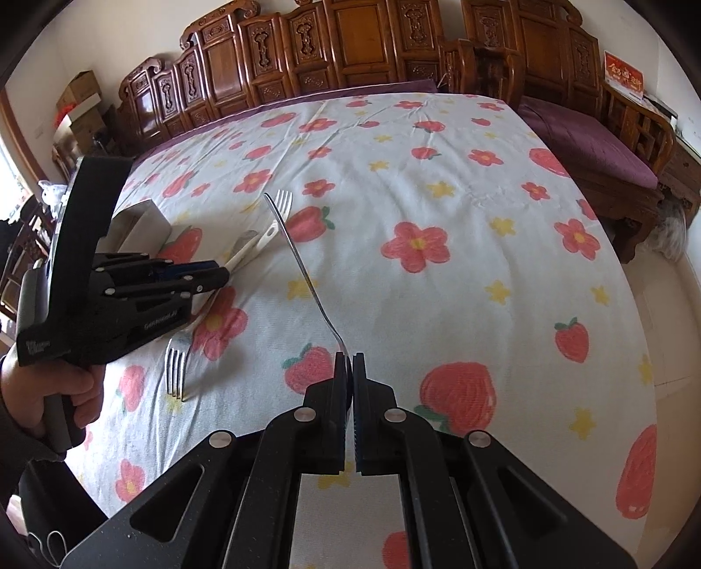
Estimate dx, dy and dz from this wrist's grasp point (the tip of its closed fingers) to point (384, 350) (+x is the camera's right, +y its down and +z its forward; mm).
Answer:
(22, -1, 42)

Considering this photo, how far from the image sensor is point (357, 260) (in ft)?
0.709

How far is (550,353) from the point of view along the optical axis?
0.144 meters

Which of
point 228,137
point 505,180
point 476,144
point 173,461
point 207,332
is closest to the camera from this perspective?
point 173,461

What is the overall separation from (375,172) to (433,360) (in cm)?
22.0

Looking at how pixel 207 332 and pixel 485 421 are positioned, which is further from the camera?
pixel 207 332

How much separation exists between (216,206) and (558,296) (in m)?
0.388

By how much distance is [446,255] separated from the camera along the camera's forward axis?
204 millimetres

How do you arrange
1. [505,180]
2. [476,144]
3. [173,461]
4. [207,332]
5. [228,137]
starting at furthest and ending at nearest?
[228,137]
[476,144]
[505,180]
[207,332]
[173,461]

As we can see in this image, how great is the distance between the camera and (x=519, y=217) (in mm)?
215

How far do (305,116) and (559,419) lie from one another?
59.2 cm

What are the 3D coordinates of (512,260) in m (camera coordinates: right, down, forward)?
(0.133, -0.029, 0.190)

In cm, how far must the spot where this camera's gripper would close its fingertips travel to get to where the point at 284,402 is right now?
6.4

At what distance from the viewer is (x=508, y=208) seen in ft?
0.731

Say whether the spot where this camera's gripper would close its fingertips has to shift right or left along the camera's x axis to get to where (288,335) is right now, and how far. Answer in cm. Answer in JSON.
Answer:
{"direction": "left", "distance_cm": 4.4}

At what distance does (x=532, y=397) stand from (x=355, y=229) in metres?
0.195

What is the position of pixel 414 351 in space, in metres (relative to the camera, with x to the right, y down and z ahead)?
(0.042, 0.036, 0.167)

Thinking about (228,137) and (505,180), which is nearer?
(505,180)

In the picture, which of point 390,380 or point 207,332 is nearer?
point 390,380

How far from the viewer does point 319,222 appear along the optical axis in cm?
25.0

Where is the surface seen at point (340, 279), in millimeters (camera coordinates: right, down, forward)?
(-6, -12, 208)

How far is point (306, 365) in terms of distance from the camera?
174 millimetres

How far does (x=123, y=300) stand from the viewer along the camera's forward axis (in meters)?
0.117

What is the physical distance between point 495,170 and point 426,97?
1.054 ft

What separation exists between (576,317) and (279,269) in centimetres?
24.8

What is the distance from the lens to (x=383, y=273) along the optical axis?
0.671 feet

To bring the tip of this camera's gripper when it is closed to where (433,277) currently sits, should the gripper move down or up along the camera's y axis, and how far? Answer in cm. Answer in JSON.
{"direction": "up", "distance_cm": 5.0}
